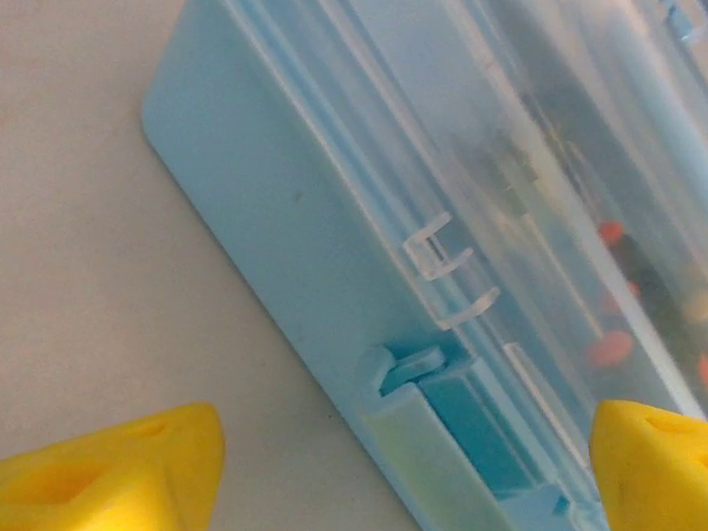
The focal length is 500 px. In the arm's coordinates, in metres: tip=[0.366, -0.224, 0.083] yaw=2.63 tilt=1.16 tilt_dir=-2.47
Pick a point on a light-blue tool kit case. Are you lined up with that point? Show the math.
Light-blue tool kit case: at (496, 220)
Spot straight below the gripper: (248, 469)
Error right in the image ≈ 0.010 m
Error up in the image ≈ 0.041 m
Image right, in the arm's axes = (cos(yaw), sin(yaw)) = (cos(2.63), sin(2.63)) = (-0.872, 0.490)
Image up, in the arm's axes = (-sin(yaw), cos(yaw)) = (-0.490, -0.872)
Move = error right × image right + error up × image up = 0.010 × (-0.872, 0.490) + 0.041 × (-0.490, -0.872) = (-0.029, -0.031) m
Goal = tip + move = (0.366, -0.224) + (-0.029, -0.031) = (0.337, -0.255) m
Distance to move = √((-0.029)² + (-0.031)²) = 0.042 m
Lined up (within 0.02 m)? 0.042 ≥ 0.02, so no
